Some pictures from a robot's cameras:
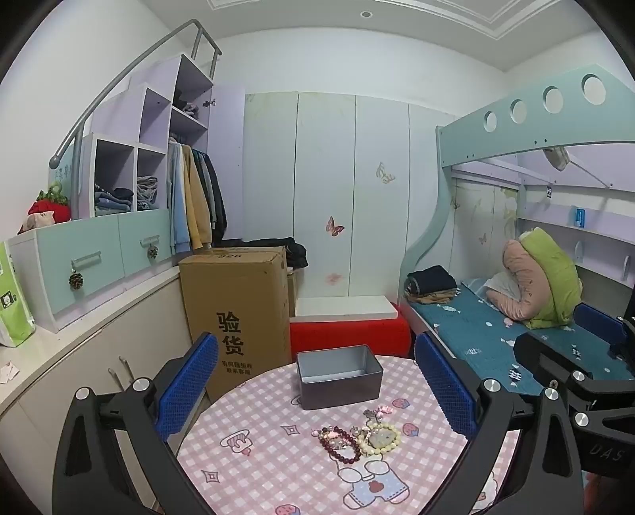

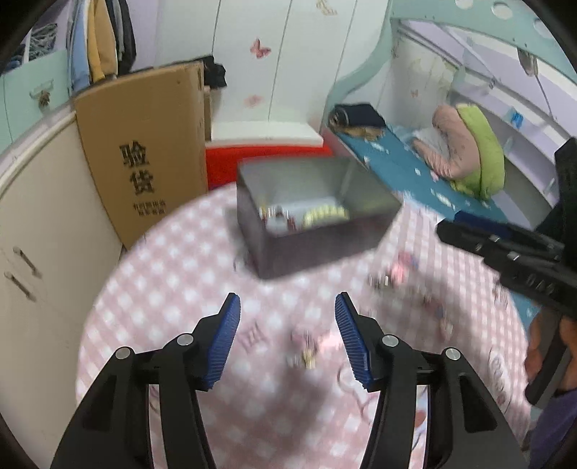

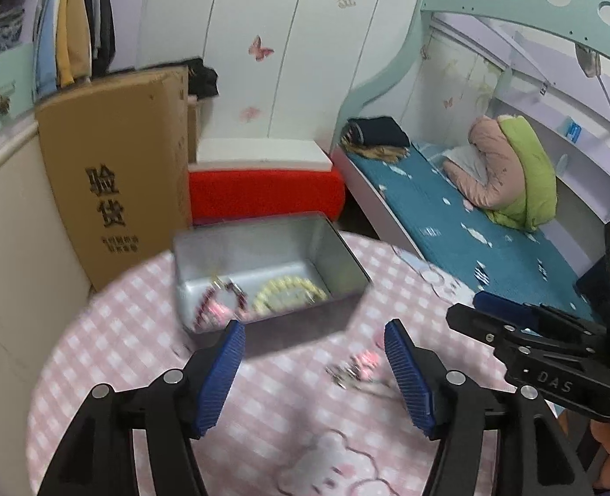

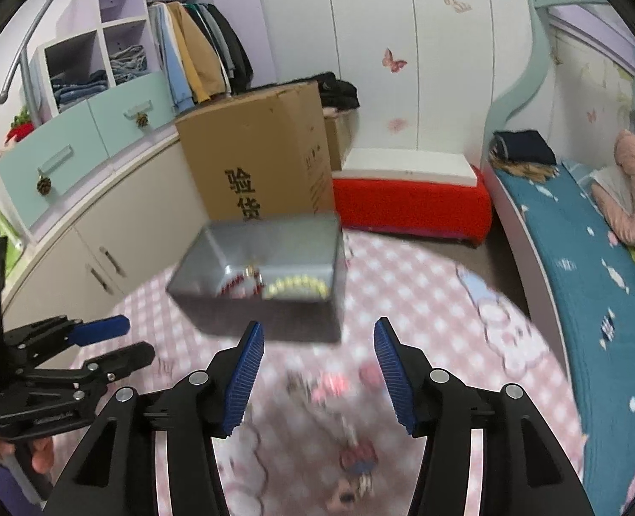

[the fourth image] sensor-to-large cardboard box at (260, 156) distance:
78 cm
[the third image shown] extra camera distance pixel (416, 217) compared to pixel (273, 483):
86 cm
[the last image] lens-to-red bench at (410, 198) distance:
113 cm
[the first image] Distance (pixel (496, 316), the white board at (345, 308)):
101 cm
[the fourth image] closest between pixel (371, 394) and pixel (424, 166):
pixel (371, 394)
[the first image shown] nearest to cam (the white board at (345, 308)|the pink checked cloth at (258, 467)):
the pink checked cloth
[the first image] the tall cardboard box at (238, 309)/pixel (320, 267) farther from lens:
pixel (320, 267)
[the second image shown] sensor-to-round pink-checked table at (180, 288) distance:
18 cm
